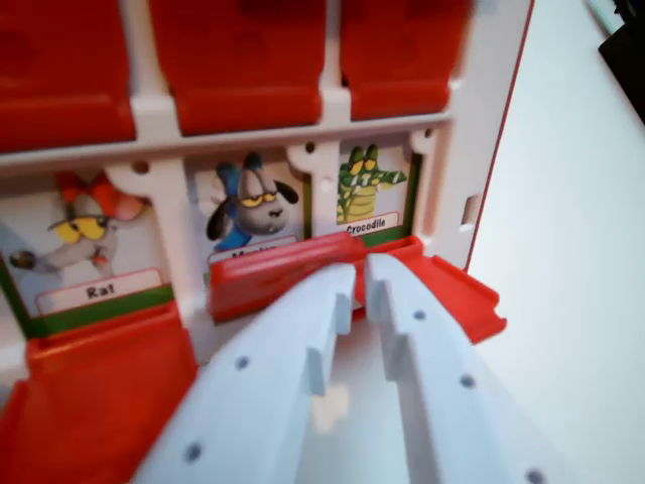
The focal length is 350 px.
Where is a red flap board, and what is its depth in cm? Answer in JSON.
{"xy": [243, 61], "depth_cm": 5.6}
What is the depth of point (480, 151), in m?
0.09
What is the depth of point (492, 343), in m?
0.12
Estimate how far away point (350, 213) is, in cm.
9.1
